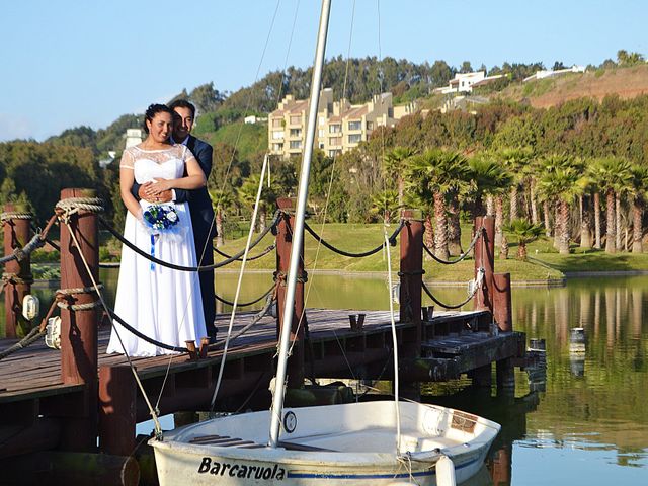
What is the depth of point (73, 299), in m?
8.789
